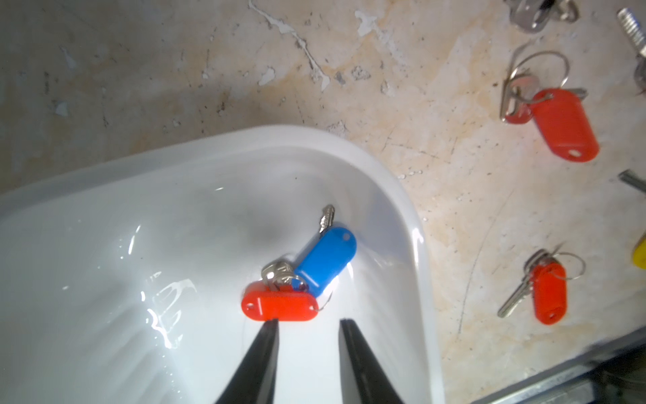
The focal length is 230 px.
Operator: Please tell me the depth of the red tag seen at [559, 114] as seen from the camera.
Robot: 12.4 centimeters
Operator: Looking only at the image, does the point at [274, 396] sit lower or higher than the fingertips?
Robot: lower
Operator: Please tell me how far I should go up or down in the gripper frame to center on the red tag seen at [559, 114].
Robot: 7.2 centimeters up
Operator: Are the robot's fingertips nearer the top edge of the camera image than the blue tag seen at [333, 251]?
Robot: no
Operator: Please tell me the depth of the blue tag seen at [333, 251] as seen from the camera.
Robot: 13.4 centimeters
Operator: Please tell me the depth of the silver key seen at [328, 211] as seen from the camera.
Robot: 13.7 centimeters
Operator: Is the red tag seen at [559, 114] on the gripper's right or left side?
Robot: right
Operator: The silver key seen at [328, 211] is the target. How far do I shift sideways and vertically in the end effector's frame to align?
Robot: 0.8 centimeters right, 2.1 centimeters up
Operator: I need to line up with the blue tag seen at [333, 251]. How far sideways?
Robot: 1.0 centimeters right
